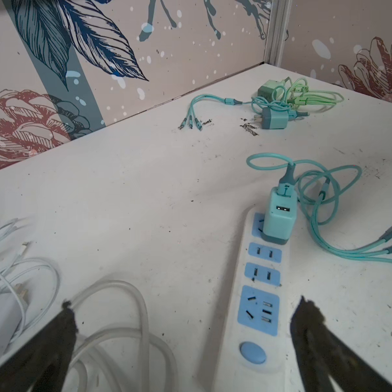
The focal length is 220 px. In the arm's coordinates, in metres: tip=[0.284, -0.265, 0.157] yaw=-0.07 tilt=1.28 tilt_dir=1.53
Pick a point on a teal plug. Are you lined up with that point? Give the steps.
Teal plug: pixel (279, 220)
Where the gripper would land if lowered vertically: (194, 380)
Gap right in the picture ≈ 0.093 m
Gap up in the picture ≈ 0.105 m
Picture right, in the arm's axes = (cos(yaw), sin(yaw)) = (cos(-0.07), sin(-0.07)) = (0.998, -0.070)
Picture up, in the arm's axes = (-sin(yaw), cos(yaw)) = (0.070, 0.998)
Move = gap right × picture right + gap up × picture up = 0.093 × (0.998, -0.070) + 0.105 × (0.070, 0.998) = (0.100, 0.098) m
Target = tip + move = (0.284, -0.265) + (0.100, 0.098) = (0.384, -0.167) m
Distance to move = √(0.100² + 0.098²) = 0.140 m
Lined up (within 0.02 m)? 0.140 ≥ 0.02, so no
